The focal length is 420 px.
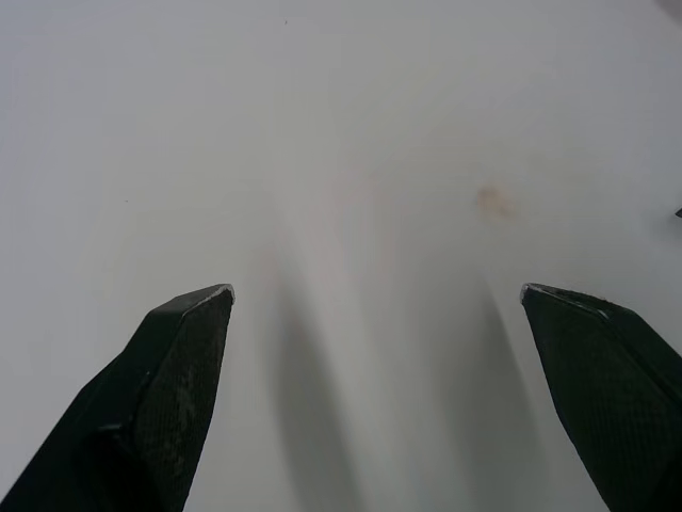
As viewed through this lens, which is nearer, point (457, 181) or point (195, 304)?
point (195, 304)

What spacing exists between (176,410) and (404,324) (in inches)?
2.81

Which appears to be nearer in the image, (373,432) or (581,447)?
(581,447)

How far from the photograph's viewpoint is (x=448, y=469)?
0.108 m

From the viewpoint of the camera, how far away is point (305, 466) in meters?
0.118

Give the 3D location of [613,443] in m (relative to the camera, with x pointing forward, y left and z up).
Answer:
(0.068, -0.044, -0.031)

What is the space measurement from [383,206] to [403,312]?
0.034 meters

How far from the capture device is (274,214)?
14.0 cm

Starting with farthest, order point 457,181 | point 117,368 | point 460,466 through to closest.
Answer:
point 457,181 > point 460,466 > point 117,368

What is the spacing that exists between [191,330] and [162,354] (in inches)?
0.44

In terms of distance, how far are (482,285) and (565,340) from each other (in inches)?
1.51

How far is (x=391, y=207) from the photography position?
0.131 metres

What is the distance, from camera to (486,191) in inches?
4.98

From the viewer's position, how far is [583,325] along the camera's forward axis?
7.6cm

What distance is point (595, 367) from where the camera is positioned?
72 mm

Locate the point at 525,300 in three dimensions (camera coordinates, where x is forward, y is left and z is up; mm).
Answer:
(98, -43, -11)

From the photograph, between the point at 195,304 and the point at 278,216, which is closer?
the point at 195,304

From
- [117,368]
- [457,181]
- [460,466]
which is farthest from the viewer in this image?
[457,181]

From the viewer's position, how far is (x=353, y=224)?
133 millimetres

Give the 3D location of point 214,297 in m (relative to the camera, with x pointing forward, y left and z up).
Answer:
(0.090, 0.028, -0.009)

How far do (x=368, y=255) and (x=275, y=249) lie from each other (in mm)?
31

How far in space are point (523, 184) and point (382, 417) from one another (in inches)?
3.16

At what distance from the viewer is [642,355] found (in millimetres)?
63
